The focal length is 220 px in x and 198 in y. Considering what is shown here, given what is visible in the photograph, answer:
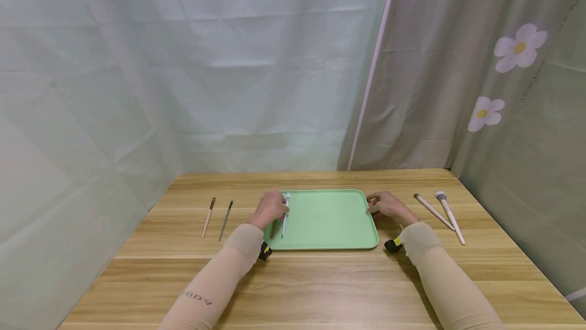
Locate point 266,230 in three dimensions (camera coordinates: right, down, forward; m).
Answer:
(-0.098, 0.195, 0.586)

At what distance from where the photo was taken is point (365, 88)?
59.1 centimetres

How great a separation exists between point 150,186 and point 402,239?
29.01 inches

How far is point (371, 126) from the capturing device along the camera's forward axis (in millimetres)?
675

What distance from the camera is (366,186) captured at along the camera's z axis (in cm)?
71.2

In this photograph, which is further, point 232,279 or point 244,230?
point 244,230

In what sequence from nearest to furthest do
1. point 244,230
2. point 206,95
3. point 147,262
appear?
point 244,230 → point 147,262 → point 206,95

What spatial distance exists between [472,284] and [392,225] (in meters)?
0.22

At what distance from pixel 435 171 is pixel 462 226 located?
25.9 centimetres

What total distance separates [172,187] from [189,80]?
1.316 ft

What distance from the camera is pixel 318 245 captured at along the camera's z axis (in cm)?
54.1

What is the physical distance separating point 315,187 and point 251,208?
217 millimetres

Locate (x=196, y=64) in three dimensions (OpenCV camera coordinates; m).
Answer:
(-0.276, -0.293, 0.564)

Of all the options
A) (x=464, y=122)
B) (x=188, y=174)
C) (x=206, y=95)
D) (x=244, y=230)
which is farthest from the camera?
(x=188, y=174)

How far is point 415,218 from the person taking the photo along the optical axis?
0.49 meters

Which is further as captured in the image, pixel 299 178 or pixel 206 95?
pixel 299 178

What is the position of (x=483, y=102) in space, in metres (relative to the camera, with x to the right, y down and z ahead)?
(0.498, -0.190, 0.590)

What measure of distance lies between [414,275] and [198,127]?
736mm

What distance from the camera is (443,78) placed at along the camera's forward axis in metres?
0.61

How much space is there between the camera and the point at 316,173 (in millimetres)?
800

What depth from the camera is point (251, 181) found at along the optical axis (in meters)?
0.77

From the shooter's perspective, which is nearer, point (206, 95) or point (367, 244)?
point (367, 244)

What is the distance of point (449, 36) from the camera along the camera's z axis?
0.54 metres
